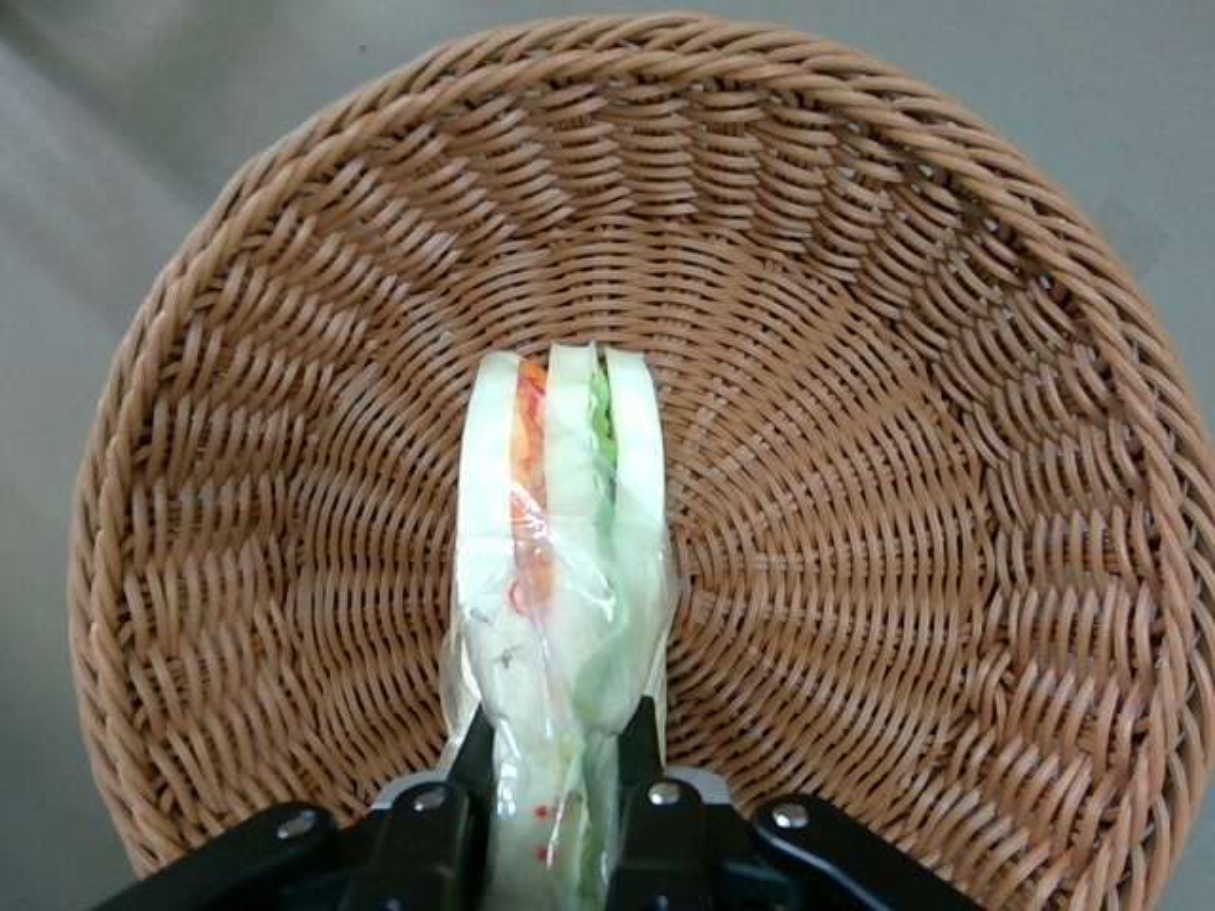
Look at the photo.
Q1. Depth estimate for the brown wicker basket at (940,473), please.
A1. 22.0 cm

